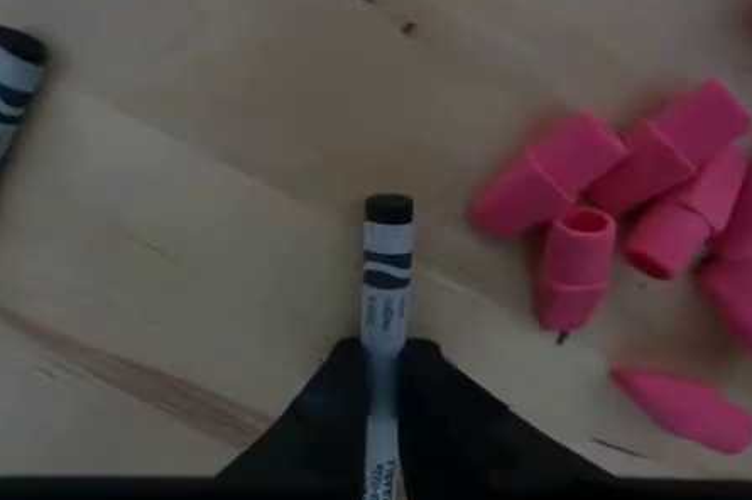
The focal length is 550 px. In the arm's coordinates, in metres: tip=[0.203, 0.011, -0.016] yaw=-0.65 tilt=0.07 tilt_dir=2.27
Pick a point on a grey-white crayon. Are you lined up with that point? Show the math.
Grey-white crayon: pixel (384, 277)
Where the gripper would land: (382, 355)
Error right in the picture ~ -0.001 m
Error up in the picture ~ 0.021 m
Picture right, in the arm's axes = (cos(yaw), sin(yaw)) = (cos(-0.65), sin(-0.65)) = (0.796, -0.605)
Picture up, in the arm's axes = (-sin(yaw), cos(yaw)) = (0.605, 0.796)
Move = error right * picture right + error up * picture up = -0.001 * (0.796, -0.605) + 0.021 * (0.605, 0.796) = (0.012, 0.017) m
New position = tip + move = (0.203, 0.011) + (0.012, 0.017) = (0.215, 0.028) m
Distance to move = sqrt(0.012**2 + 0.017**2) = 0.021 m
Lined up (within 0.02 m)? 0.021 >= 0.02, so no
